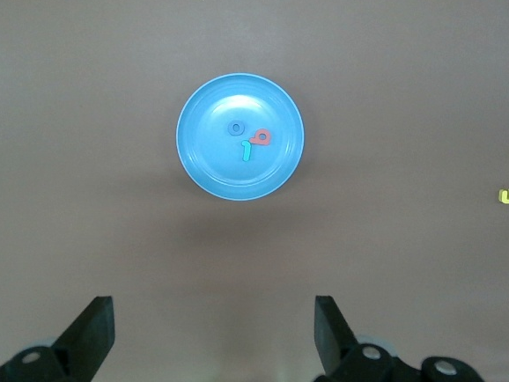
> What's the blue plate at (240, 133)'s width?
197 millimetres
